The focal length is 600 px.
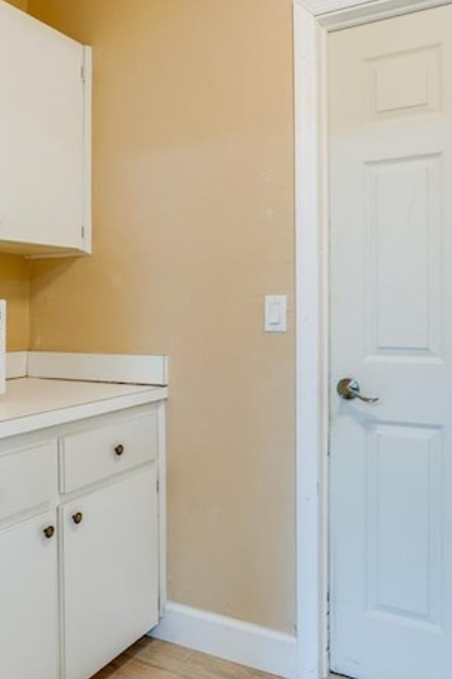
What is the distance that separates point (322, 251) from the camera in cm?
181

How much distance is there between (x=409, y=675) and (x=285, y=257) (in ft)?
4.20

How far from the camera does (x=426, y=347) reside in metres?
1.75

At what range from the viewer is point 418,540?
1.80 meters

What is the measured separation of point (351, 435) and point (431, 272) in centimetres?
54

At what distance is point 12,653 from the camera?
149cm

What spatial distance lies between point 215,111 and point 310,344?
809 mm

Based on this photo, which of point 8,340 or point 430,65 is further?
point 8,340

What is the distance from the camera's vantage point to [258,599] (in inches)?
76.8

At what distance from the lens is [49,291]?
231 centimetres

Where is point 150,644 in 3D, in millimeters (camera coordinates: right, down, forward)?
(-264, 1035, 2102)

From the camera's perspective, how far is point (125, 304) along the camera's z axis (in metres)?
2.12

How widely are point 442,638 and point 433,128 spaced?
4.73ft

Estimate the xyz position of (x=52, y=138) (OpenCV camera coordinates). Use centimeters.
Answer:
(-59, -69, 200)

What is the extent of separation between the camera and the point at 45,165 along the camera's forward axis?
1969mm

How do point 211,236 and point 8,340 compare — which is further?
point 8,340

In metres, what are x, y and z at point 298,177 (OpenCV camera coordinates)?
(0.21, -0.49, 1.79)

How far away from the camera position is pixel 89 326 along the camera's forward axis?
7.24 feet

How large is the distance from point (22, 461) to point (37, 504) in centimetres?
13

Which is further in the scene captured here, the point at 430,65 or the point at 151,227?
the point at 151,227

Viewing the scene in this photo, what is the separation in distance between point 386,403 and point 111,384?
0.92 m
